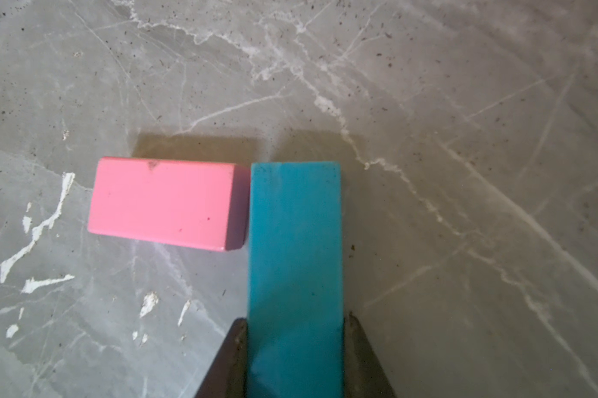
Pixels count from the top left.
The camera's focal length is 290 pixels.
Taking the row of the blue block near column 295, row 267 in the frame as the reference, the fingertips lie below it.
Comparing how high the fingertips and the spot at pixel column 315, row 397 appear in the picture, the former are higher.
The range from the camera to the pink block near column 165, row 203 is 4.1 inches.
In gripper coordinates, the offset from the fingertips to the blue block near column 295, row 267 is 0.0 inches right, 1.0 inches up and 0.1 inches forward.
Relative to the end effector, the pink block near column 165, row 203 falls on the left.
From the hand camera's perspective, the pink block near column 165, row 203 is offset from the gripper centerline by 1.2 inches up.
